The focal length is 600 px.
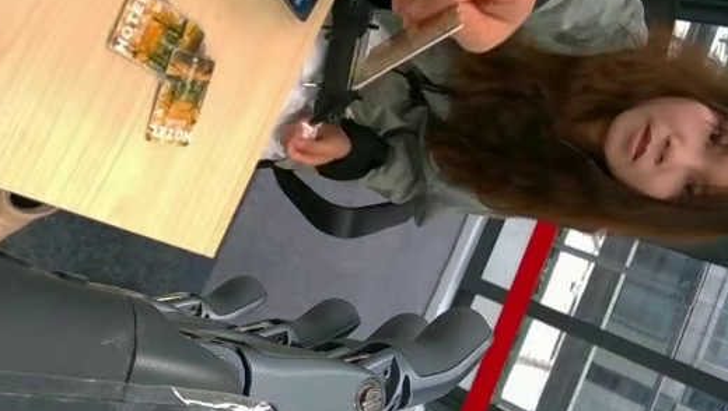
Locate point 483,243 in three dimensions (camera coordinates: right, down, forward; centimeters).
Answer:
(68.3, 21.8, 355.0)

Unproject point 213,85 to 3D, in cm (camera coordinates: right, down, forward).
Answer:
(-14.4, -11.5, 56.5)

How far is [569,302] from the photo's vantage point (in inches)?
131.47

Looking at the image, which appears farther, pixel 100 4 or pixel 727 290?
pixel 727 290

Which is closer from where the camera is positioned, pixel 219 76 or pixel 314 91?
pixel 219 76

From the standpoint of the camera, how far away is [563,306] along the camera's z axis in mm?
3344

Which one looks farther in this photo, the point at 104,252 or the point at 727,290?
the point at 727,290

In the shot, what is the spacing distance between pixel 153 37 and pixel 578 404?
3.211 m

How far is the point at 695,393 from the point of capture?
302.1 centimetres

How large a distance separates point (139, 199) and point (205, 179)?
0.079 metres

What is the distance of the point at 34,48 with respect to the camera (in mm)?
412

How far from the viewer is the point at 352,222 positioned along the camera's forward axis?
3.305 ft

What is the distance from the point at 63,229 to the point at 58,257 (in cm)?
6.6

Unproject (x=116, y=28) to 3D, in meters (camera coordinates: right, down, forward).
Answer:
(-0.195, -0.139, 0.456)

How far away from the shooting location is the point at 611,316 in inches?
127.57

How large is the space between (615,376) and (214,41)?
10.303ft

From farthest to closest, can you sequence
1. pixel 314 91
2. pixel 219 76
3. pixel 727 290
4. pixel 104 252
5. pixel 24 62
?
pixel 727 290 > pixel 104 252 > pixel 314 91 > pixel 219 76 > pixel 24 62

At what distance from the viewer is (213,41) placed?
1.796 ft

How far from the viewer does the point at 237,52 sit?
1.893ft

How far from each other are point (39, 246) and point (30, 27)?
39.44 inches

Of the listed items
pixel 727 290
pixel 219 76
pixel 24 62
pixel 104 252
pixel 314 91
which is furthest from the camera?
pixel 727 290

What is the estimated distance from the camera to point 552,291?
133.22 inches

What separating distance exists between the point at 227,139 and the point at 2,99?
232mm
